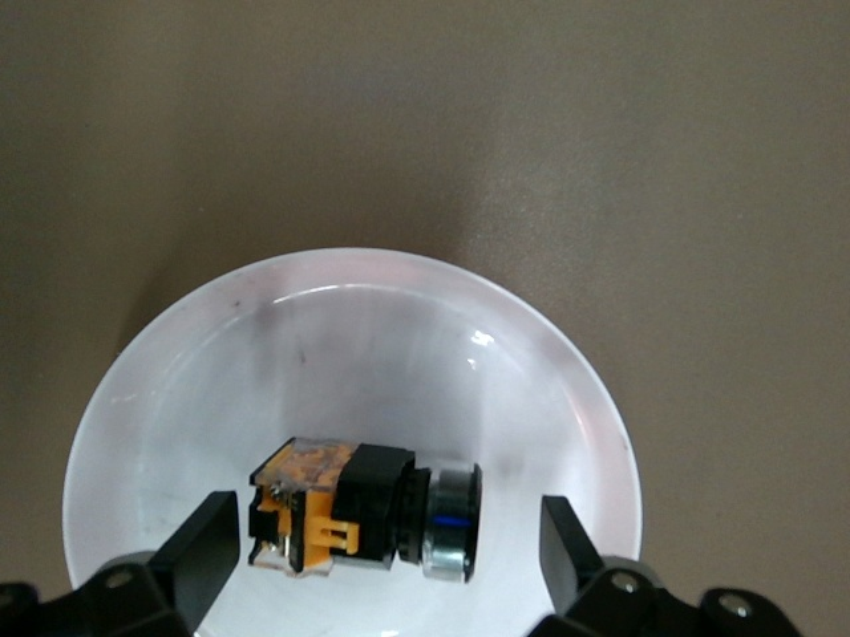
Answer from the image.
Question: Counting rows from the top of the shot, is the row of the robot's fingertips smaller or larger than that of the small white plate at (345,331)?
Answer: larger

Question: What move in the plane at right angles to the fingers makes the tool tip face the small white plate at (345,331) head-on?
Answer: left 16 millimeters, up 55 millimeters

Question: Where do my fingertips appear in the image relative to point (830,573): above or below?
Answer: above

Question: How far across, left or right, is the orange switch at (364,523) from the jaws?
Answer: left 7 millimeters

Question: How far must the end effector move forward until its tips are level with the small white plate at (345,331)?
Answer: about 14 millimeters

